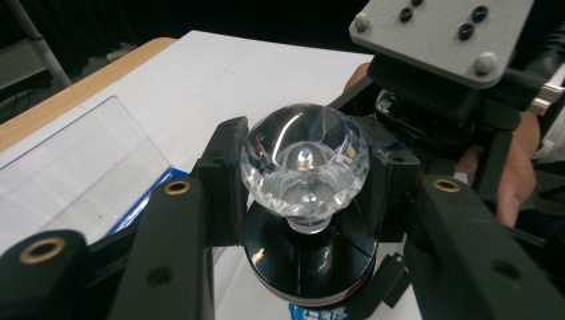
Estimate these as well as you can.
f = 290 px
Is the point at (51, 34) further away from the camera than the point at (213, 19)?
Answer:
yep
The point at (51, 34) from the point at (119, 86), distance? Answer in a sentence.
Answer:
The Euclidean distance from the point at (51, 34) to the point at (119, 86) measures 172.2 centimeters.
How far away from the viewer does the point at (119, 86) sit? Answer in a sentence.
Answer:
The point at (119, 86) lies at roughly 44.1 centimeters from the camera.
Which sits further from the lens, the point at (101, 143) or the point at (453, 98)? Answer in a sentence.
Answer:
In terms of distance to the camera, between the point at (453, 98) and the point at (101, 143) the larger belongs to the point at (101, 143).
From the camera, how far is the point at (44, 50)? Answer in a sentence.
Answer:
From the viewpoint of this photo, the point at (44, 50) is 140.8 centimeters away.
